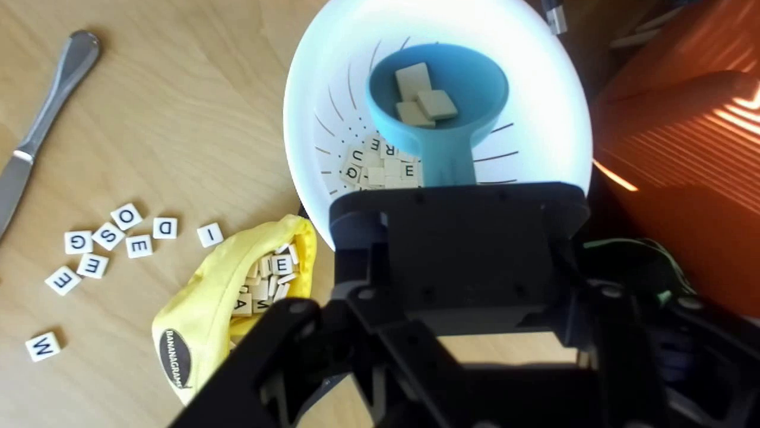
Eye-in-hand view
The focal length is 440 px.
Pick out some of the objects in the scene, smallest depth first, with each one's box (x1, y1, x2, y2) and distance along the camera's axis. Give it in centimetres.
1. yellow fabric pouch: [152, 215, 316, 404], 35.8 cm
2. silver table knife: [0, 30, 100, 238], 38.3 cm
3. white bowl: [283, 0, 592, 248], 39.9 cm
4. orange chair: [591, 0, 760, 317], 88.7 cm

